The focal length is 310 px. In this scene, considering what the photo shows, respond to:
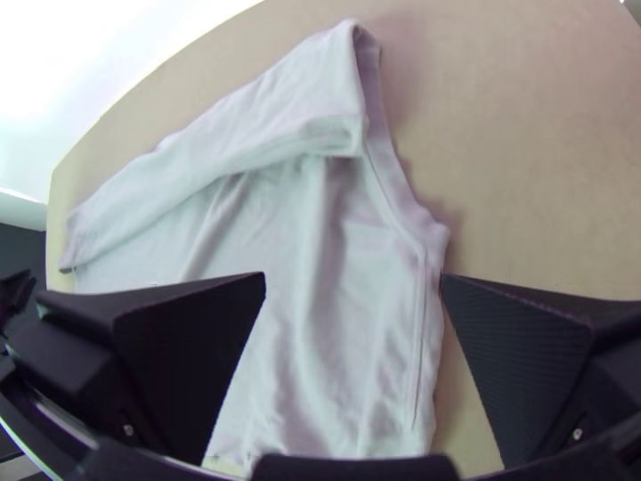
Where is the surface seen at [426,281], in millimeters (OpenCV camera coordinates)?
(73, 29, 202)

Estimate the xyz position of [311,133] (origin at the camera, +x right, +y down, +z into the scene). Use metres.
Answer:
(-0.008, -0.080, 0.221)

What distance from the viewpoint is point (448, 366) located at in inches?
7.50

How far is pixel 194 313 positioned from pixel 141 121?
1.412 feet

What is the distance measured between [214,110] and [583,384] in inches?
12.97

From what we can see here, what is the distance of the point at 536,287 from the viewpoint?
0.552 feet

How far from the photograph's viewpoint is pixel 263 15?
29.4 cm

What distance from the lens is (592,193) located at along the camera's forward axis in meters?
0.151

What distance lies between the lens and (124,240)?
0.356m

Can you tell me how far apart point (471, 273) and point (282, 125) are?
18.2cm

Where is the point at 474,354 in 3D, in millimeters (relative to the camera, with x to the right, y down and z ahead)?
(49, 39, 86)

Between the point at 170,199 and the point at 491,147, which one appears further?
the point at 170,199

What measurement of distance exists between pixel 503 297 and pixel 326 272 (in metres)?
0.172

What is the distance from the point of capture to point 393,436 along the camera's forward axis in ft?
0.654

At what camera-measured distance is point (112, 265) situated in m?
0.372

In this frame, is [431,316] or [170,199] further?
[170,199]

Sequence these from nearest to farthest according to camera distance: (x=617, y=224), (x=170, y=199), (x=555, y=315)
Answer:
(x=555, y=315)
(x=617, y=224)
(x=170, y=199)

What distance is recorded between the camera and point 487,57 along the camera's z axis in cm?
18.7

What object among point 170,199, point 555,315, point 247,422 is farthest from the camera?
point 170,199

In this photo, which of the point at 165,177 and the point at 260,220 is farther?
the point at 165,177

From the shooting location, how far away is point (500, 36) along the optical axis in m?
0.181

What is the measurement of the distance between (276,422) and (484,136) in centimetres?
29.6

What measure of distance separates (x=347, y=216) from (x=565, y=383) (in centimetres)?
19.6
